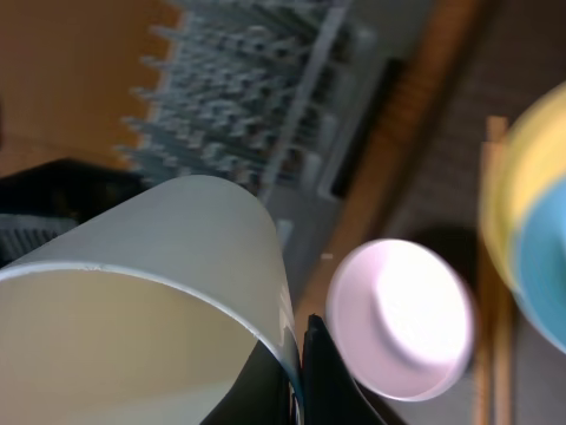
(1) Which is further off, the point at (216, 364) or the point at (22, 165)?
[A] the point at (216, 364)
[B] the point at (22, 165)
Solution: [B] the point at (22, 165)
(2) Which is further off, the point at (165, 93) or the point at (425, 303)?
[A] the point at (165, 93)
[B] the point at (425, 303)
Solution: [A] the point at (165, 93)
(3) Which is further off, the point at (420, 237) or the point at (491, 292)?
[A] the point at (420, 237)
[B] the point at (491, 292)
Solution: [A] the point at (420, 237)
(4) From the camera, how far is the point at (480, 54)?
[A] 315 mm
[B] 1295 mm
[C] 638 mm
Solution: [A] 315 mm
